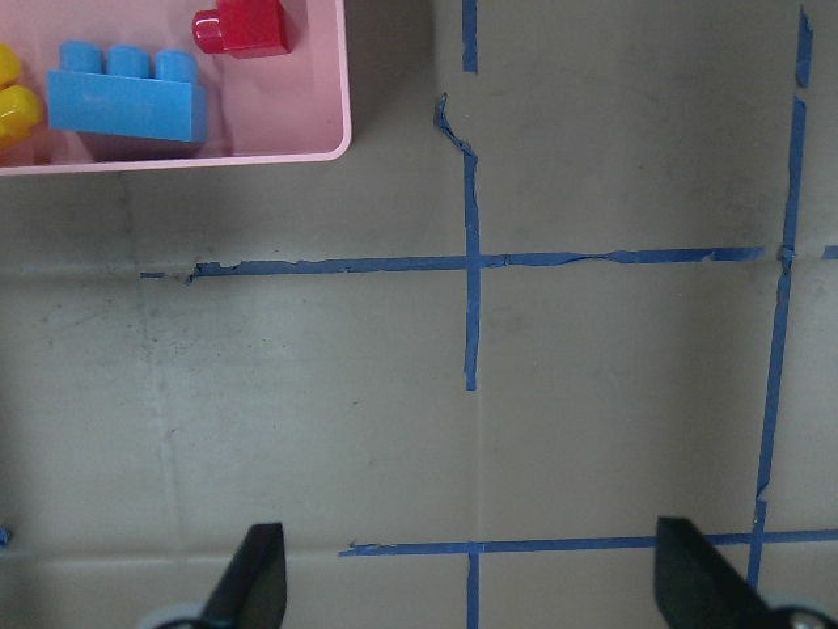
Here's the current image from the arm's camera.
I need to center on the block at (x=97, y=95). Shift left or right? left
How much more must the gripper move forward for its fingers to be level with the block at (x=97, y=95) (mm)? 258
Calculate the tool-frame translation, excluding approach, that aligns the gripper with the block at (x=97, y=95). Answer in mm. left by 225, then up by 174
